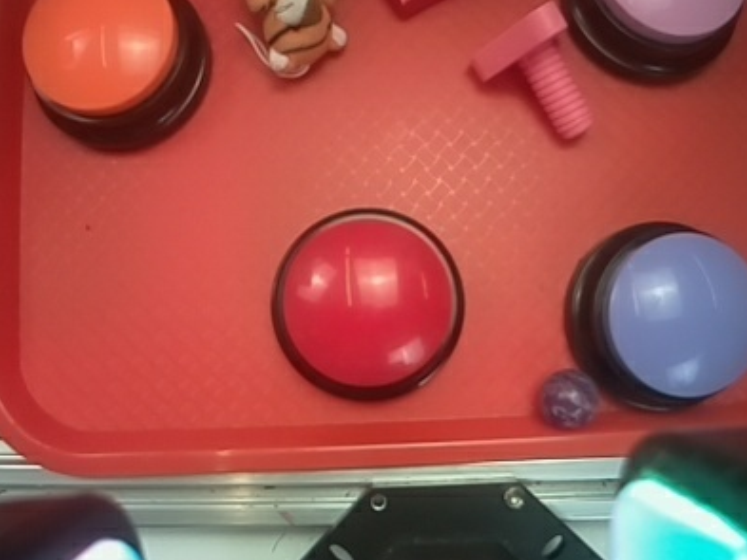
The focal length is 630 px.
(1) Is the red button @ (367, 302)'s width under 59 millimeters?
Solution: No.
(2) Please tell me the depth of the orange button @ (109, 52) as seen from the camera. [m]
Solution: 0.268 meters, roughly.
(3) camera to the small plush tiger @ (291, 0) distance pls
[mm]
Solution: Its depth is about 270 millimeters.
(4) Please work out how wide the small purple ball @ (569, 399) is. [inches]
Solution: Roughly 1.1 inches.
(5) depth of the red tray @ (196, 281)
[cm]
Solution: It's about 29.6 centimeters away.
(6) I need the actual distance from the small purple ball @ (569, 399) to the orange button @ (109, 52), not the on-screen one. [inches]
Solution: They're about 10.1 inches apart.
